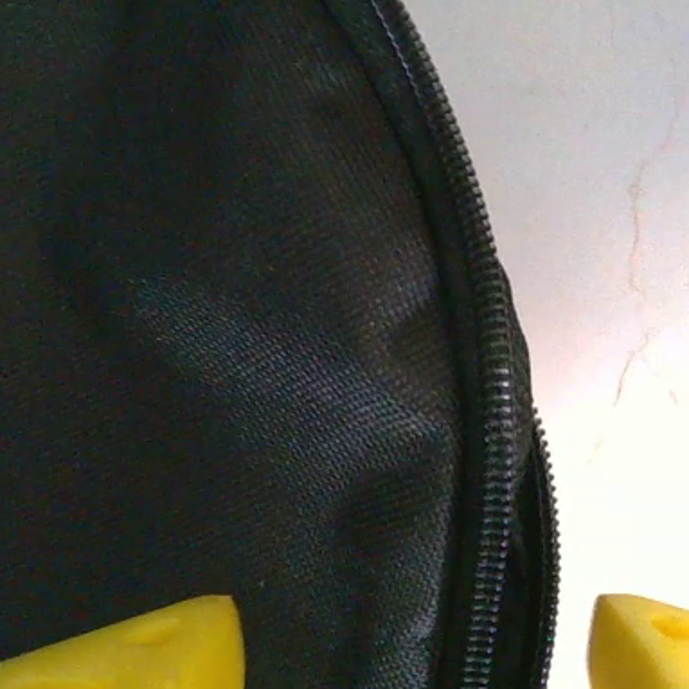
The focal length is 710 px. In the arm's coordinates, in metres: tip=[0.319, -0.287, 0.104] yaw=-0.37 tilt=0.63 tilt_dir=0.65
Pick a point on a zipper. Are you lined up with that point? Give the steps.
Zipper: pixel (484, 276)
Where the gripper would land if lowered vertically: (300, 533)
Gap right in the image ≈ 0.025 m
Gap up in the image ≈ 0.054 m
Image right, in the arm's axes = (cos(yaw), sin(yaw)) = (cos(-0.37), sin(-0.37)) = (0.932, -0.362)
Image up, in the arm's axes = (-sin(yaw), cos(yaw)) = (0.362, 0.932)
Move = gap right * image right + gap up * image up = 0.025 * (0.932, -0.362) + 0.054 * (0.362, 0.932) = (0.043, 0.041) m
Goal = tip + move = (0.319, -0.287) + (0.043, 0.041) = (0.362, -0.246) m
Length of the move = sqrt(0.043^2 + 0.041^2) = 0.059 m
Lined up (within 0.02 m)? 0.059 >= 0.02, so no
